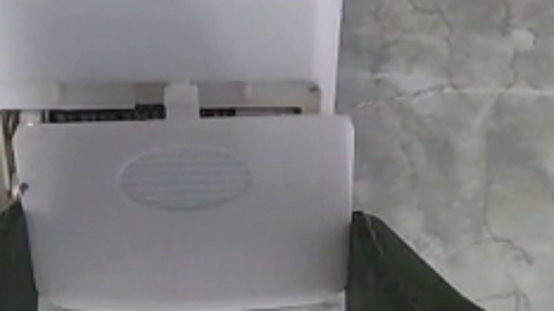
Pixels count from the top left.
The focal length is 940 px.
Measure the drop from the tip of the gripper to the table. approx. 15 mm
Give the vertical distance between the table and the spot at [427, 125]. approx. 0 mm
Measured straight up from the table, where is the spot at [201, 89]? approx. 19 mm
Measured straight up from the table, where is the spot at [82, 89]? approx. 19 mm
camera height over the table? approx. 137 mm
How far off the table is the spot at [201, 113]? approx. 20 mm
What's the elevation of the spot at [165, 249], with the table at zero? approx. 26 mm
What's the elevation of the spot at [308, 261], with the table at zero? approx. 27 mm
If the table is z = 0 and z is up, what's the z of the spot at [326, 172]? approx. 25 mm
